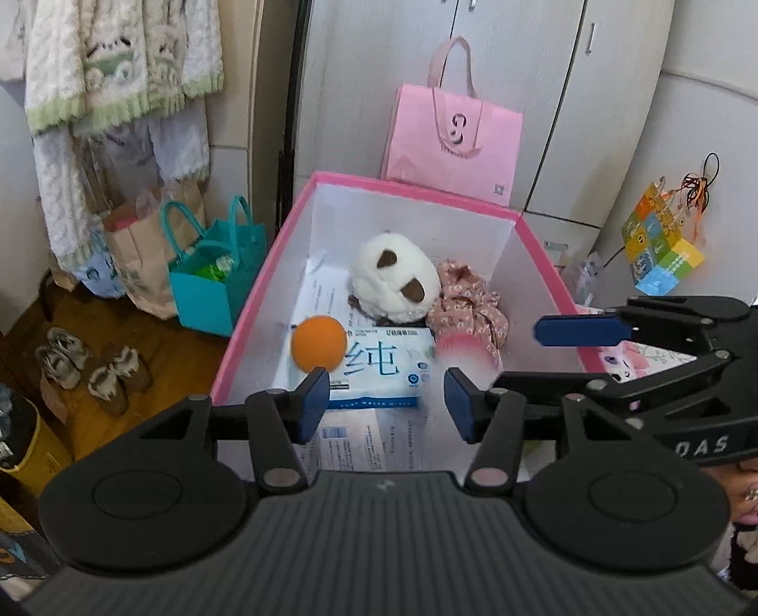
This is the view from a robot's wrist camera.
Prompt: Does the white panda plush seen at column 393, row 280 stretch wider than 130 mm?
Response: No

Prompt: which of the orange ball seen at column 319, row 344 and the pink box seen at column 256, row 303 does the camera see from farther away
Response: The orange ball is more distant.

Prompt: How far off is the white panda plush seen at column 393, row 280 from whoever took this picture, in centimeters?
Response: That's 29.0 cm.

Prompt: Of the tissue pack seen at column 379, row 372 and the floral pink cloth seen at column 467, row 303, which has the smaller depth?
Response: The tissue pack, by the look of it.

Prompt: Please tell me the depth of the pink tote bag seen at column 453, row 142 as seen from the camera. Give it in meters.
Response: It's 0.781 m away.

